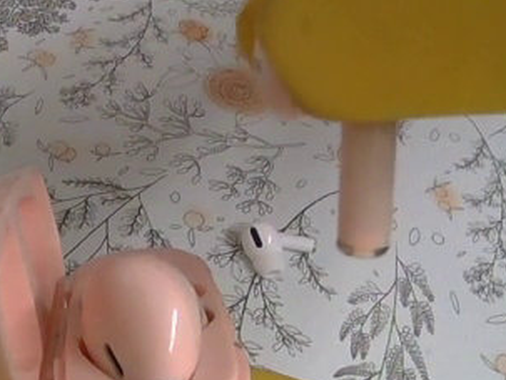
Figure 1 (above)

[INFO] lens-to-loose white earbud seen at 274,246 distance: 262 mm.
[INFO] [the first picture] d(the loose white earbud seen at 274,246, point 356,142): 190 mm.
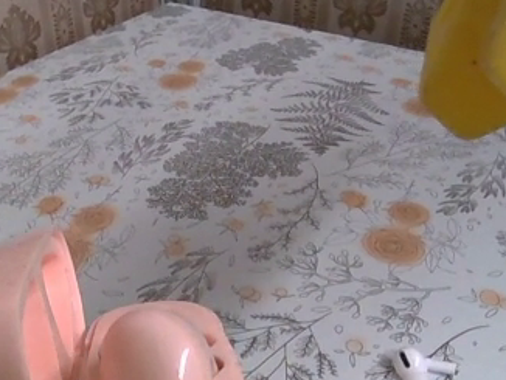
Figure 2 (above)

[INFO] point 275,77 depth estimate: 636 mm.
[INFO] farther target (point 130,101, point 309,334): Point 130,101.
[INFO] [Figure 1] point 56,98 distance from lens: 307 mm.
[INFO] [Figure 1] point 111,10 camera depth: 370 mm.
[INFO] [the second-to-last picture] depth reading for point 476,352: 269 mm.
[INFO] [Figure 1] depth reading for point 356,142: 75 mm.
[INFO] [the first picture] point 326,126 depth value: 344 mm.
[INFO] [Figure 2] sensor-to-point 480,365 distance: 329 mm.
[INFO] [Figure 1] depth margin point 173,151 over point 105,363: 239 mm.
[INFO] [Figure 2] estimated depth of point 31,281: 67 mm.
